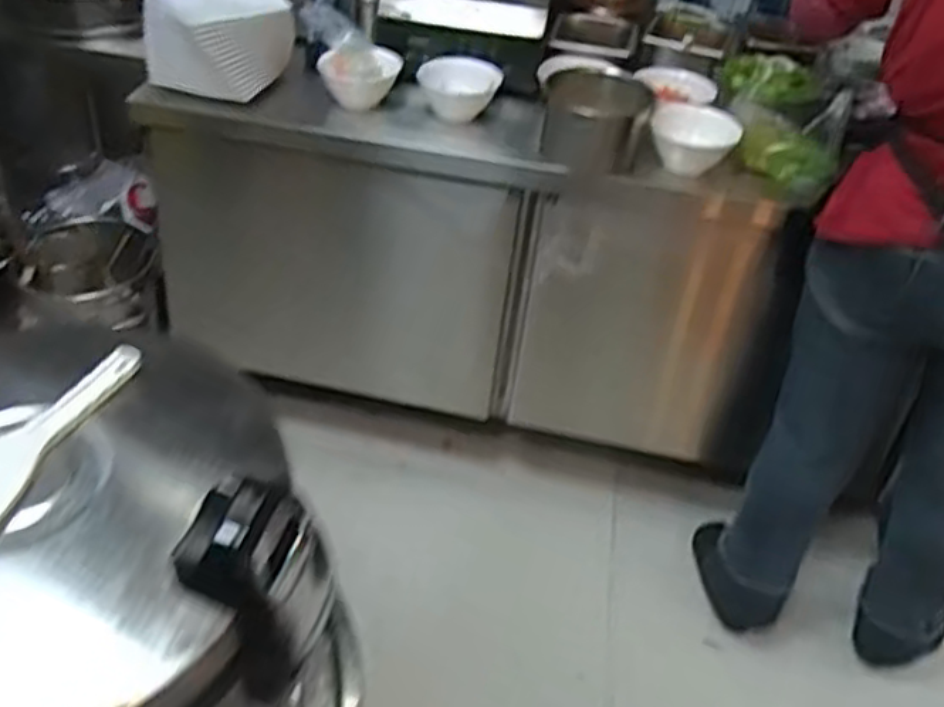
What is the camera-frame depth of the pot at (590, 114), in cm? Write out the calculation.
Edge pixels: (544, 105), (654, 105)
Physical size parallel to the image plane ≈ 18.9 cm
Size in pixels = 654 - 544 = 110 px
Focal length ≈ 900 px
Distance from the camera = focal length × physical size / size in pixels = 900 × 18.9 / 110 = 154.6 cm
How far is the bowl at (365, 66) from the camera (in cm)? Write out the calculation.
Edge pixels: (320, 56), (387, 94)
Physical size parallel to the image plane ≈ 14.2 cm
Size in pixels = √((387 - 320)² + (94 - 56)²) = 77 px
Distance from the camera = focal length × physical size / size in pixels = 900 × 14.2 / 77 = 166.0 cm
